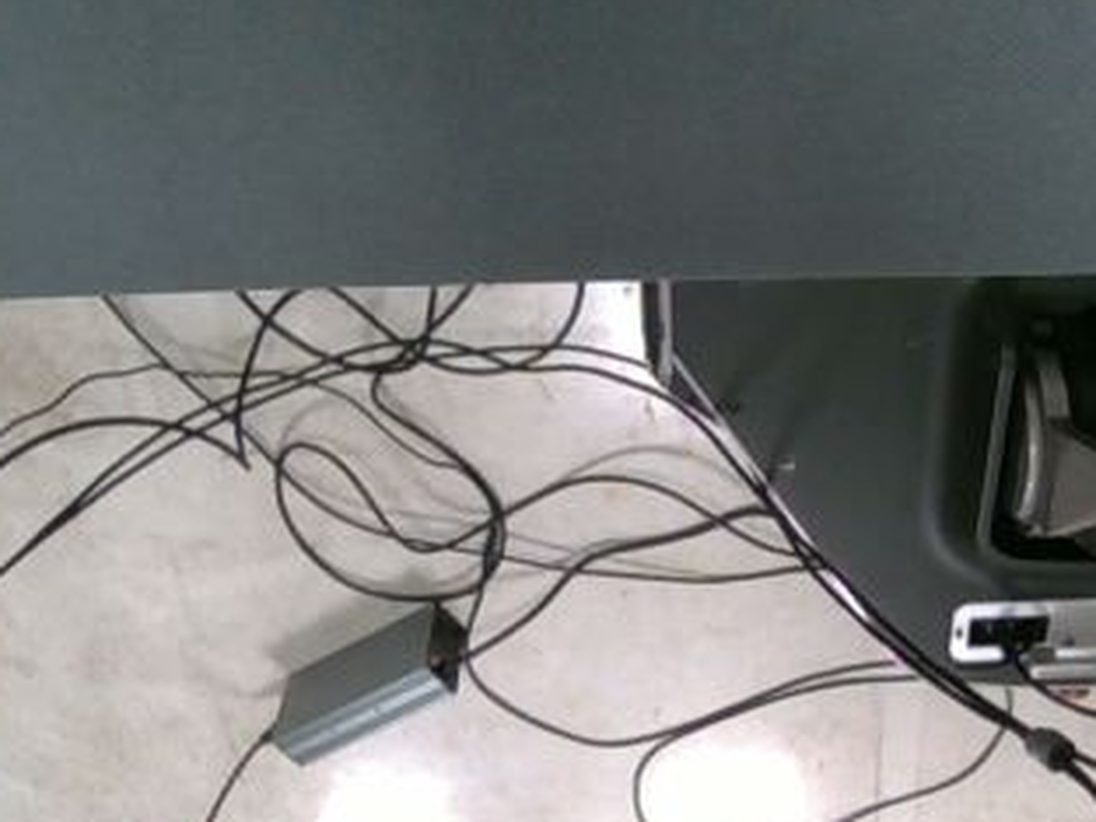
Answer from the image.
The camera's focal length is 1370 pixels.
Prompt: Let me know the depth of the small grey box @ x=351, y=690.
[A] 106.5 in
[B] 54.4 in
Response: B

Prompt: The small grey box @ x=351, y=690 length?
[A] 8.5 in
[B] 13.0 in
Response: A

